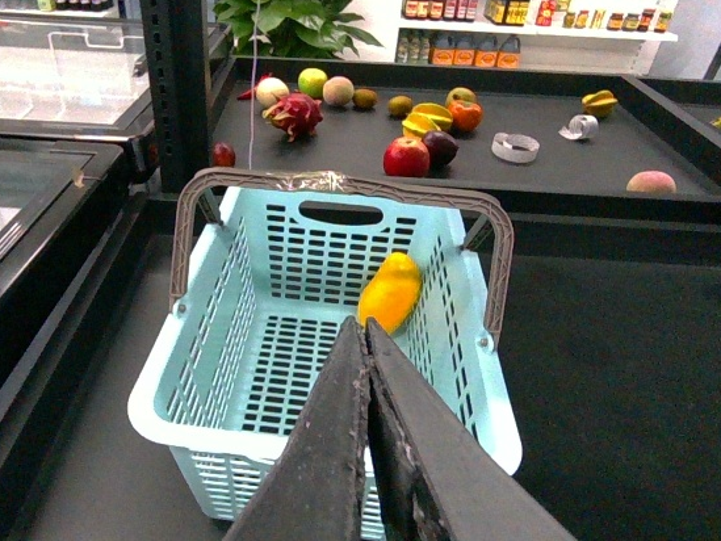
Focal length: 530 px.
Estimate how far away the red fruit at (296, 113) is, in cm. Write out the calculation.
Real span ≈ 10.9 cm
Edge pixels: (281, 99), (314, 130)
Apparent span = √((314 - 281)² + (130 - 99)²) = 45 px
Distance = focal length × real span / apparent span = 530 × 10.9 / 45 = 128.4 cm
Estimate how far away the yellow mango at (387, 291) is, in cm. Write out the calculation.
Real span ≈ 6.1 cm
Edge pixels: (372, 281), (411, 307)
Apparent span = √((411 - 372)² + (307 - 281)²) = 47 px
Distance = focal length × real span / apparent span = 530 × 6.1 / 47 = 68.8 cm
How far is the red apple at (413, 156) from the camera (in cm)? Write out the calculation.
Real span ≈ 9.5 cm
Edge pixels: (384, 156), (430, 156)
Apparent span = 430 - 384 = 46 px
Distance = focal length × real span / apparent span = 530 × 9.5 / 46 = 109.5 cm
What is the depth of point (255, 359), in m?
0.687
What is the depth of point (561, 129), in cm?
139.7
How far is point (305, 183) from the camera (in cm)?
44.6
